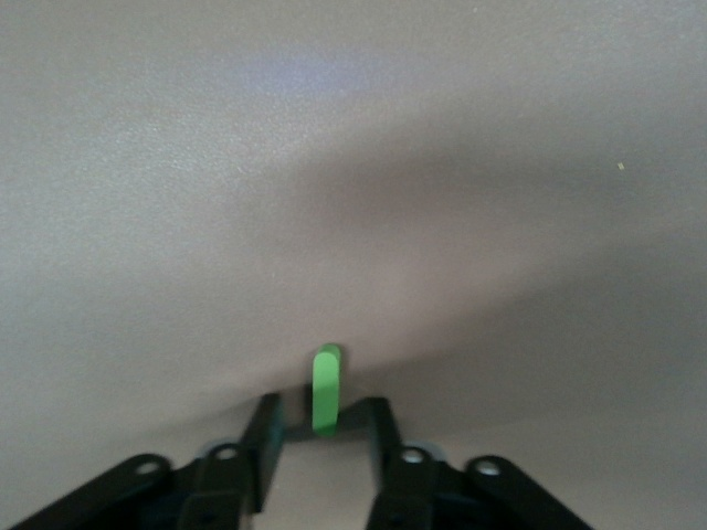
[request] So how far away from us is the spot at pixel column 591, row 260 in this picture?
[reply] Close to 14.1 cm.
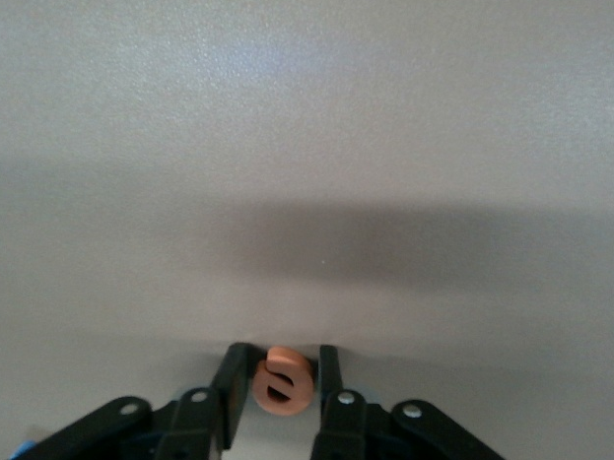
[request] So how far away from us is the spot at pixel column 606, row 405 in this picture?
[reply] Close to 15.7 cm.
